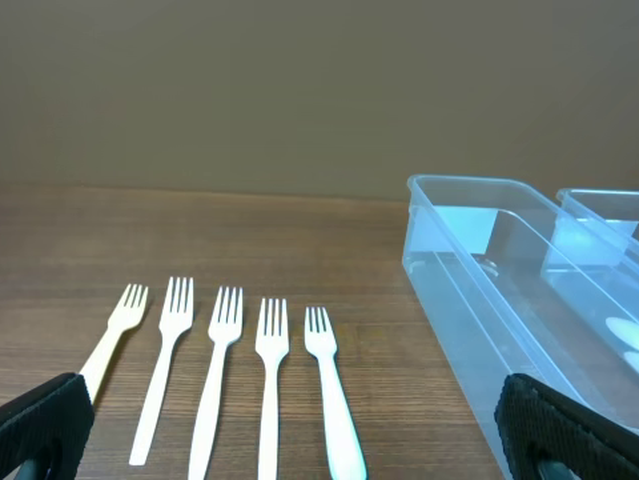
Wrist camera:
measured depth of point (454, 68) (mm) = 565
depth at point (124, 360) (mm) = 325
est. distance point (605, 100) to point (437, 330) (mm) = 445
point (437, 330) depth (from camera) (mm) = 388
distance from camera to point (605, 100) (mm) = 602
